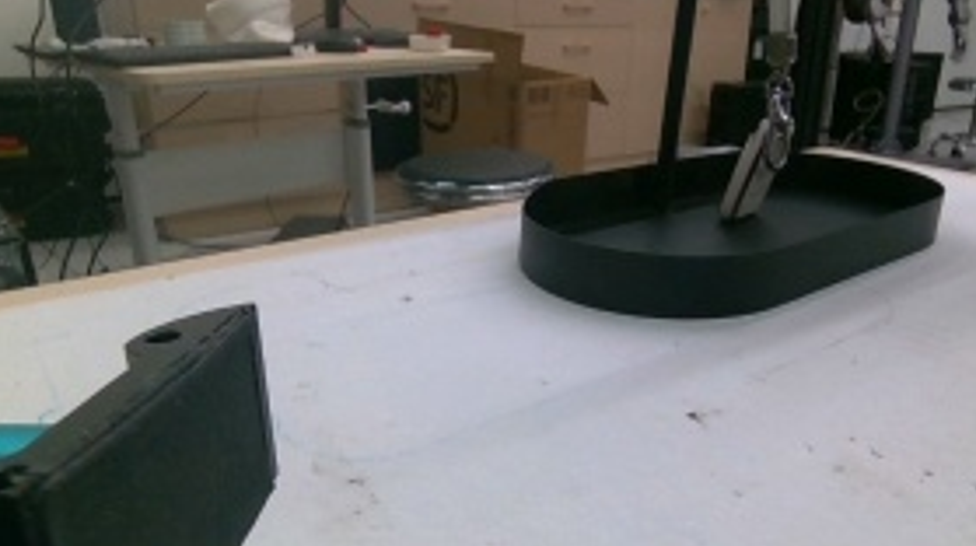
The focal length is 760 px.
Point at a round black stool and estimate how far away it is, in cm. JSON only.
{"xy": [481, 176], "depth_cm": 140.3}
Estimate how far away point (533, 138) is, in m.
2.195
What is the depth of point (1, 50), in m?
2.368
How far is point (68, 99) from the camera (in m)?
2.174
